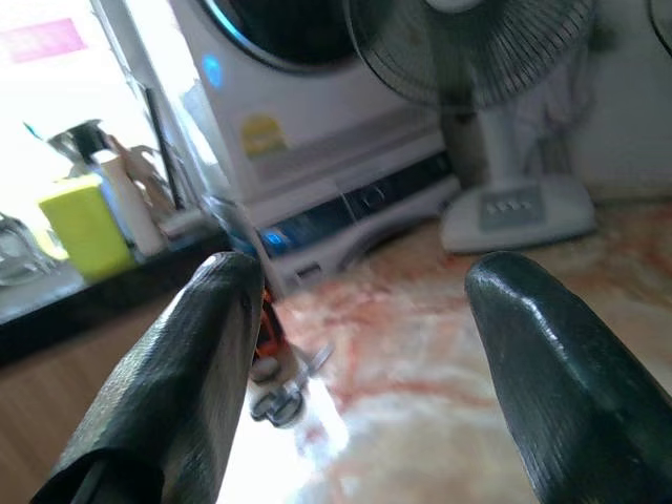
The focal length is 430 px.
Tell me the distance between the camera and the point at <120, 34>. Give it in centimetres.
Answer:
The camera is 120.5 centimeters from the point at <120, 34>.
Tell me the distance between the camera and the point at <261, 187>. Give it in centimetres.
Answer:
The camera is 90.8 centimeters from the point at <261, 187>.
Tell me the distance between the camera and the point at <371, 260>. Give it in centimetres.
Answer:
The camera is 79.1 centimeters from the point at <371, 260>.
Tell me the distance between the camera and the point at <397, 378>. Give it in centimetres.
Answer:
The camera is 46.7 centimeters from the point at <397, 378>.
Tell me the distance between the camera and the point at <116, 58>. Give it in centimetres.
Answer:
The camera is 125.0 centimeters from the point at <116, 58>.
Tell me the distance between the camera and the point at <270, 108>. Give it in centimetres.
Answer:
The camera is 85.4 centimeters from the point at <270, 108>.
